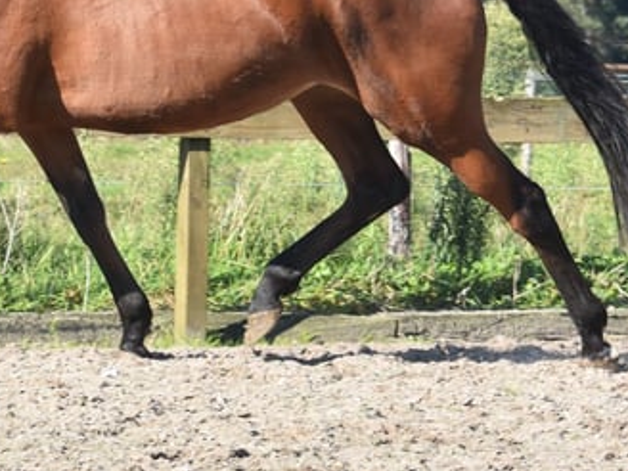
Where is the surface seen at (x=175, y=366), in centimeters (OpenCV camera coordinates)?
(-48, 45, 1269)

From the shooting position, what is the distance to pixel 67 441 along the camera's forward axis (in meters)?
10.2

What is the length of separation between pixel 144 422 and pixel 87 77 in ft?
8.51

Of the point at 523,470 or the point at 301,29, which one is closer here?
the point at 523,470

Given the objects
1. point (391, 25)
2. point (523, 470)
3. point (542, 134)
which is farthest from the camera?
point (542, 134)

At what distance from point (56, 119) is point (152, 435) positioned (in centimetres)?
310

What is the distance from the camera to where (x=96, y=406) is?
10988 millimetres

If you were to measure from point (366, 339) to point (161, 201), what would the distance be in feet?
11.8

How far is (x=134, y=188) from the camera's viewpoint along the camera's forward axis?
19.3 meters

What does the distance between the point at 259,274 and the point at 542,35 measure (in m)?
3.30

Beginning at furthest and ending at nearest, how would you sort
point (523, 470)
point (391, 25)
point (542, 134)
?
point (542, 134) → point (391, 25) → point (523, 470)

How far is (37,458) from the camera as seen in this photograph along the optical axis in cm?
981

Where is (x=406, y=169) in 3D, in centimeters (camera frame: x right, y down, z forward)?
(44, -31, 1724)

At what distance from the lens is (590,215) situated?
68.0ft

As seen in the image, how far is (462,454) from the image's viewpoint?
10.2m

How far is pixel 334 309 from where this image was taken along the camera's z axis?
15.5 metres

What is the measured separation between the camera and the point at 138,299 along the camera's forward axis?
45.1 ft

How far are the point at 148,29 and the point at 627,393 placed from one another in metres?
2.23

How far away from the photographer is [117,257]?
45.7 feet

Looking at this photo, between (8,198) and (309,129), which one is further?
(8,198)

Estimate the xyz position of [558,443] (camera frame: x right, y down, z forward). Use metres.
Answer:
(0.70, 0.60, 10.54)

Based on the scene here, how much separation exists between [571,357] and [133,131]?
1.95 metres
